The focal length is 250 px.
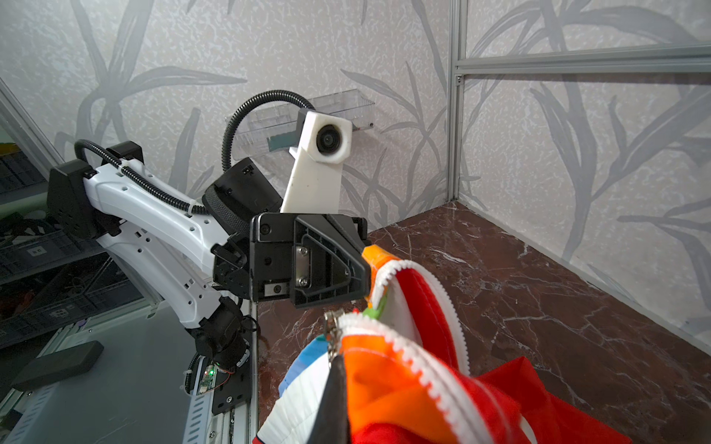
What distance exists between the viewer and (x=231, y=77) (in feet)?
1.937

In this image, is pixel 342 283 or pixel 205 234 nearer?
pixel 342 283

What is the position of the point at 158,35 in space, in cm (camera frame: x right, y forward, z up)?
(-39.1, 52.1, 36.9)

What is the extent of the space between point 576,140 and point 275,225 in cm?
63.5

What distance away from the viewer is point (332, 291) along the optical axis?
161 millimetres

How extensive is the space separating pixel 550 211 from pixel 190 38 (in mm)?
901

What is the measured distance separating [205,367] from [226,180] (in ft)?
1.564

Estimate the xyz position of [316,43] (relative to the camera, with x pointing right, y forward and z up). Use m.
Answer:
(-0.072, 0.611, 0.413)

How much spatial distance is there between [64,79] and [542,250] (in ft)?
3.660

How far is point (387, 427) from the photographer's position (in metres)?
0.061

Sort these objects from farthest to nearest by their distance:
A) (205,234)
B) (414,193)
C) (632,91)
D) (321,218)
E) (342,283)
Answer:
1. (414,193)
2. (632,91)
3. (205,234)
4. (321,218)
5. (342,283)

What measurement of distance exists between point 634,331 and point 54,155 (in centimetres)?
119.4

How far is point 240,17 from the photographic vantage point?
547 mm

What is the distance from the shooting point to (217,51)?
0.562 metres

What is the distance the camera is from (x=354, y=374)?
0.079 meters

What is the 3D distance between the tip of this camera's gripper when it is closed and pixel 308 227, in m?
0.098

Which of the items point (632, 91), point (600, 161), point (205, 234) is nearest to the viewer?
point (205, 234)

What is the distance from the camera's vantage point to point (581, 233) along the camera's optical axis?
552mm

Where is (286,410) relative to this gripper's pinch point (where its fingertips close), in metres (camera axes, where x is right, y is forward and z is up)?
(-0.028, 0.028, -0.035)

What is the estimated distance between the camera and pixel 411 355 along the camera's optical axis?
0.071 m

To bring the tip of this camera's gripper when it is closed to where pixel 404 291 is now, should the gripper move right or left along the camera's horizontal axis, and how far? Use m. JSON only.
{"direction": "right", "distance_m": 0.033}

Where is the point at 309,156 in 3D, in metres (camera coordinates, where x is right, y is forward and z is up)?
(-0.029, 0.195, 0.049)

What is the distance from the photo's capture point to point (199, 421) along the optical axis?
17.82 inches

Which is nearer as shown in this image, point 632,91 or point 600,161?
point 632,91

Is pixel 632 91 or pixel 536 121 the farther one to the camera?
pixel 536 121

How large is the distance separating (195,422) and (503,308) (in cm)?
62.5

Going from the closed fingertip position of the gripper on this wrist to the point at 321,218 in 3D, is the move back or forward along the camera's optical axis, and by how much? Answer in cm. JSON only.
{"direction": "forward", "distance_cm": 9.1}
